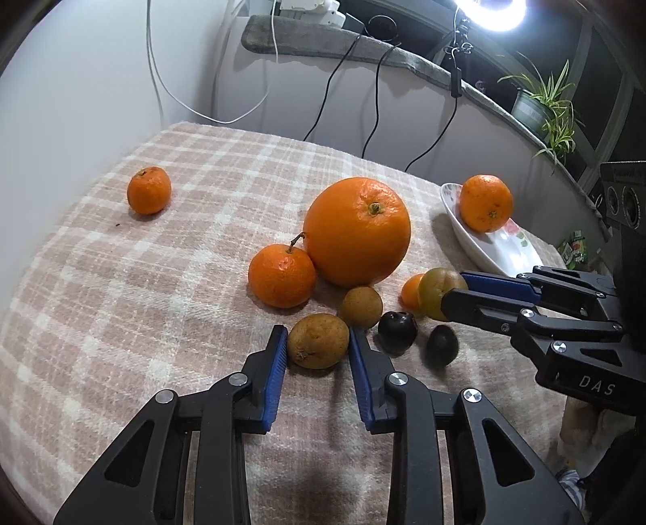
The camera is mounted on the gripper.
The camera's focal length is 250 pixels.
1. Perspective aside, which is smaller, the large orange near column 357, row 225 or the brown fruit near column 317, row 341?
brown fruit
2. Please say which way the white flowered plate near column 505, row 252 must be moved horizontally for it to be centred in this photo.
left
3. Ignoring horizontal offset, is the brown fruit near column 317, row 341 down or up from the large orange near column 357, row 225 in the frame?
down
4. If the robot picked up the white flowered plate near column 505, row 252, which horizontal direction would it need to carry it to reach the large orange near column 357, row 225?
left
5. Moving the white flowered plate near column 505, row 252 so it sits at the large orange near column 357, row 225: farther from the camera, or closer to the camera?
closer
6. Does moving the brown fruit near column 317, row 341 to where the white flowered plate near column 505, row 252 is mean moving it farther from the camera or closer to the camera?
farther
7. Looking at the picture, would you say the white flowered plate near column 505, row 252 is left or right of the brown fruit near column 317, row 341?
right
